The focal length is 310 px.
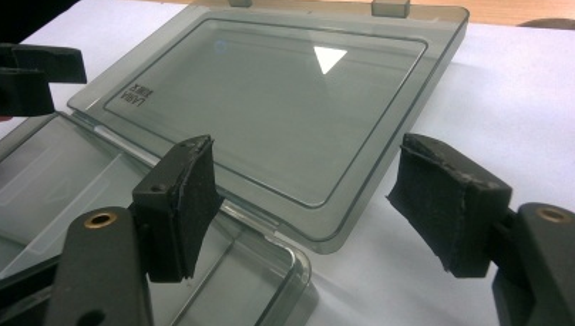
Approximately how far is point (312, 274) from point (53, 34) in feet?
1.53

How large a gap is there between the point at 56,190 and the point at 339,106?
16.0cm

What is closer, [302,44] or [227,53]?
[302,44]

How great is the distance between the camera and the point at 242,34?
0.25 m

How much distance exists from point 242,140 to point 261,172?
0.095 ft

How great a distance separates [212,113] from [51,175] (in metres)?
0.09

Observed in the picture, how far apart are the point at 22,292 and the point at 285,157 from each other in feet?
0.38

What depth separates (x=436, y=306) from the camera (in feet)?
0.34

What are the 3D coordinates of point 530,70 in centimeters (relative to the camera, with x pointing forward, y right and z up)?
(15.0, 11.8, 4.5)

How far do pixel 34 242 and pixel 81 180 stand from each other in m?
0.07

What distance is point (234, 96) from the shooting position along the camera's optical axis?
0.21 metres

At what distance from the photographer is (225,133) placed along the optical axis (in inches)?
7.37

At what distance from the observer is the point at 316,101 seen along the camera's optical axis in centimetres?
18.0

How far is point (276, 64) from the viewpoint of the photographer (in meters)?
0.21

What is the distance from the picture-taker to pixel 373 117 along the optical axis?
0.16 m

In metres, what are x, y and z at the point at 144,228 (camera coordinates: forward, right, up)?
(0.073, -0.034, -0.016)

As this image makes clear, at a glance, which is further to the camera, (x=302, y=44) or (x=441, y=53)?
(x=302, y=44)

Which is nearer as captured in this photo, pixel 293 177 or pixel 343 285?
pixel 343 285

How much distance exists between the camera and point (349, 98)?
0.17 meters

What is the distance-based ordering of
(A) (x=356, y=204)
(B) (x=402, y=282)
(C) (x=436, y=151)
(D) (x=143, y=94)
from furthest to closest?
1. (D) (x=143, y=94)
2. (A) (x=356, y=204)
3. (B) (x=402, y=282)
4. (C) (x=436, y=151)

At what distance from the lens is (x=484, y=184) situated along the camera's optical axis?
6.2 centimetres

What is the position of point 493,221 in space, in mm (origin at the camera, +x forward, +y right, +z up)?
(65, 43, -12)

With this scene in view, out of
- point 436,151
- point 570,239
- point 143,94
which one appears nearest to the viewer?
point 570,239
